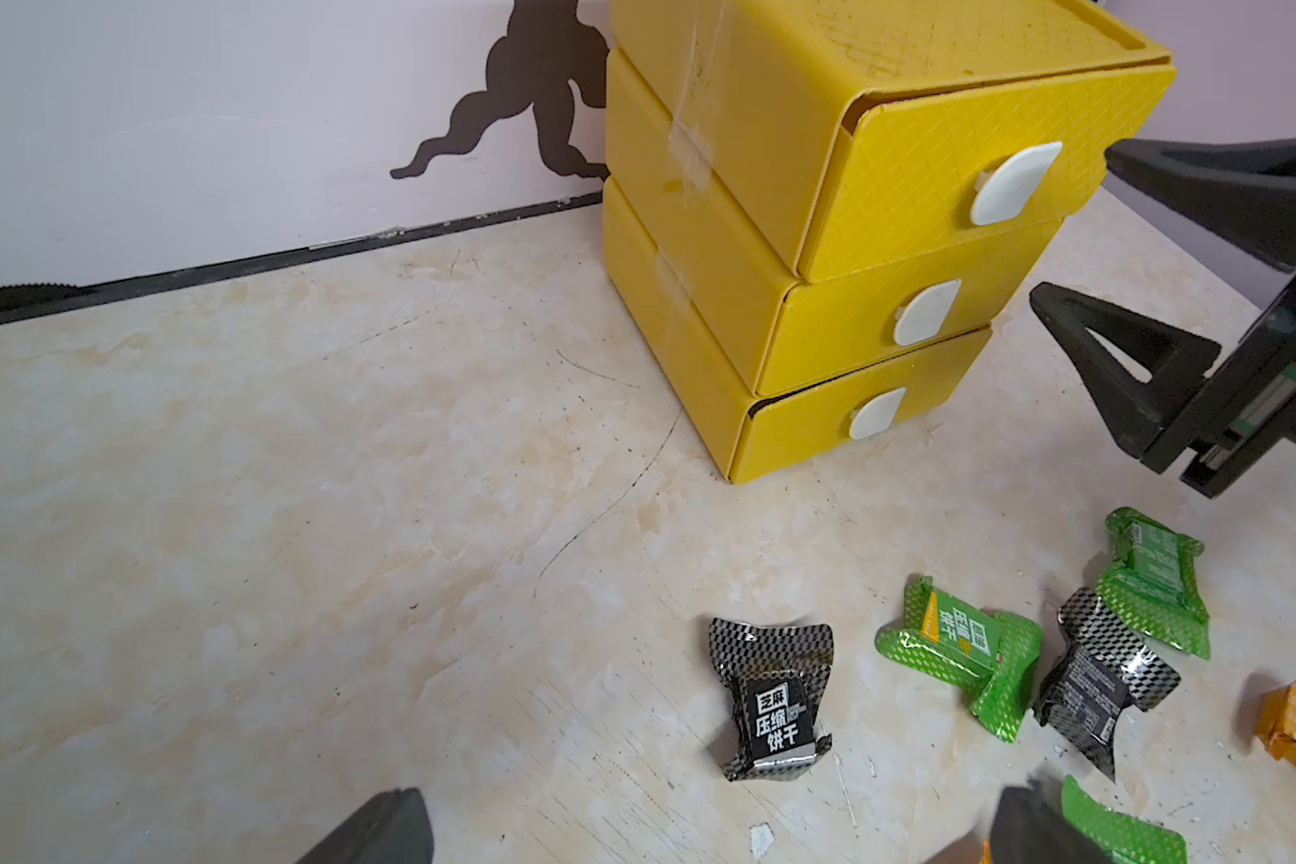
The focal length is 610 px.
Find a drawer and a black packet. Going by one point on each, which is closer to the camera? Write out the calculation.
Drawer: at (904, 101), depth ≈ 21.5 cm
Black packet: at (771, 664), depth ≈ 31.8 cm
Comparison: 21.5 < 31.8
Closer to the camera: drawer
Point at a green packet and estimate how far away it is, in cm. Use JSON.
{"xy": [959, 645], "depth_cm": 32.9}
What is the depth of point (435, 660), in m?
0.300
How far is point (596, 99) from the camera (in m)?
0.508
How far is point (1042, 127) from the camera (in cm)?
25.3
